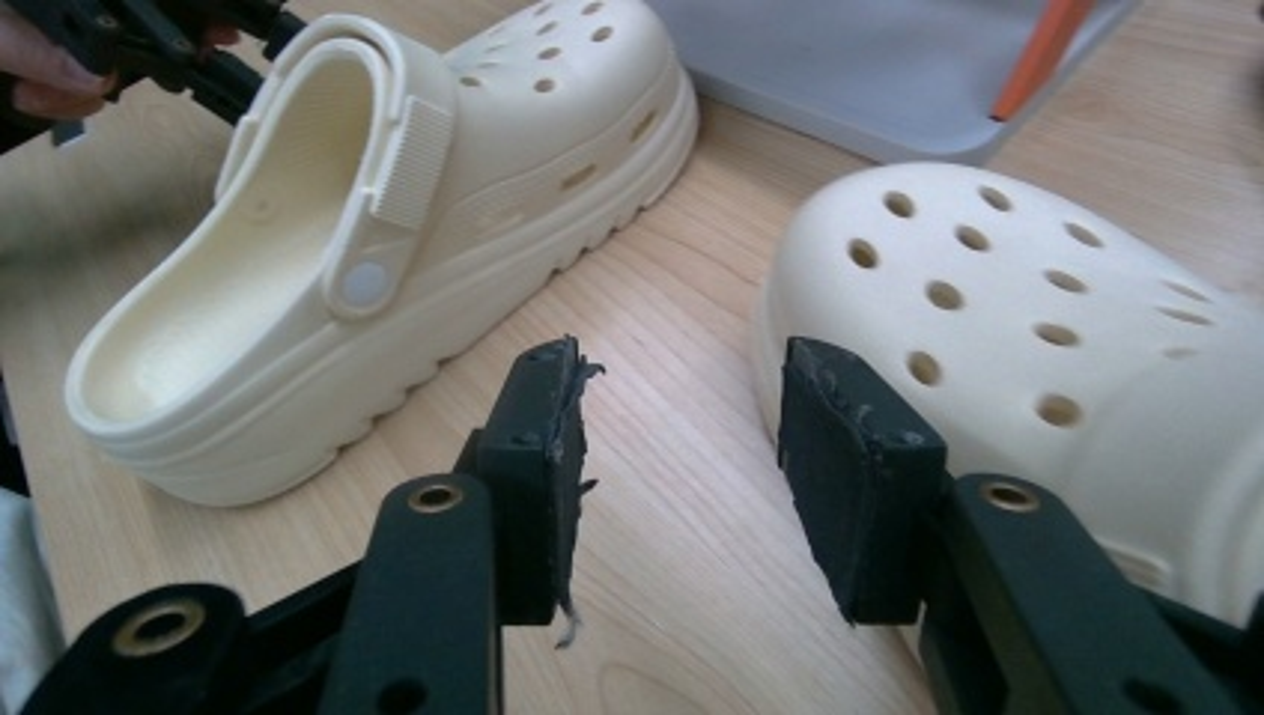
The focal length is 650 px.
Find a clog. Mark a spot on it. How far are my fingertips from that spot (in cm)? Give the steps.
Where the fingertips would meet: at (681, 394), depth ≈ 11.2 cm
Clog: at (433, 171), depth ≈ 19.9 cm
Ahead = object depth - fingertip depth = 19.9 - 11.2 = 8.7 cm
Right of the fingertips ≈ -6.9 cm
Down from the fingertips ≈ -6.4 cm
Total distance = √(ahead² + right² + down²) = √(8.7² + (-6.9)² + (-6.4)²) = 12.8 cm
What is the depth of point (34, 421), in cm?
27.7
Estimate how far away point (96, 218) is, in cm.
36.2
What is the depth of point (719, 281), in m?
0.248
